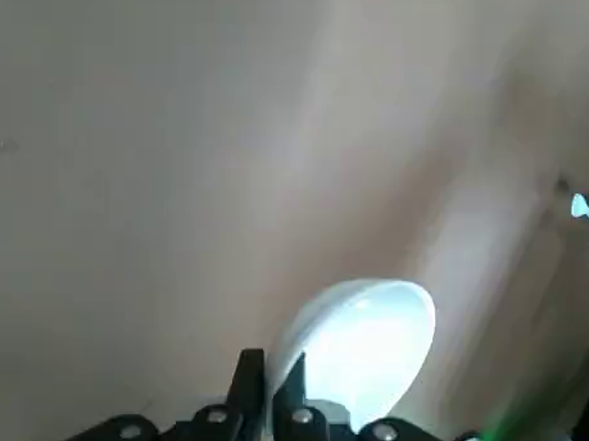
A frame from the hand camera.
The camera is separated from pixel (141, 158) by 36.6 centimetres.
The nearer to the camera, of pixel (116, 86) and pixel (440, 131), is pixel (116, 86).
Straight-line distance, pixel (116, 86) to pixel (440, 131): 34.7 centimetres.
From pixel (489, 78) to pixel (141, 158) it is 39.4 centimetres.
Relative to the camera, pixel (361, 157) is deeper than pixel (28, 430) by 8.2 centimetres.
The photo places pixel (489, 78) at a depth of 55.0 centimetres.
